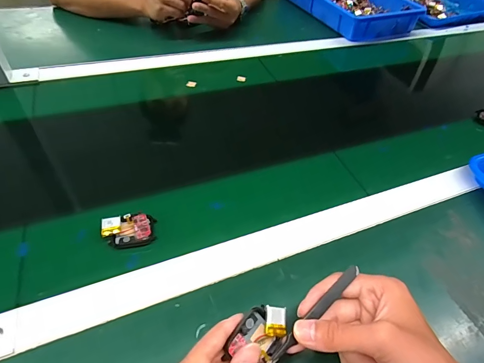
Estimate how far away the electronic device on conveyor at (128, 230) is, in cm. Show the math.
Edge pixels: (100, 233), (153, 229)
Real span across the view ≈ 6.0 cm
Apparent span = sqrt((153 - 100)^2 + (233 - 229)^2) = 53 px
Focal length ≈ 320 px
Depth = focal length * real span / apparent span = 320 * 6.0 / 53 = 36.2 cm
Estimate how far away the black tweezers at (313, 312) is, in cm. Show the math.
Edge pixels: (358, 267), (271, 362)
Real span across the view ≈ 10.7 cm
Apparent span = sqrt((358 - 271)^2 + (362 - 267)^2) = 129 px
Depth = focal length * real span / apparent span = 320 * 10.7 / 129 = 26.5 cm
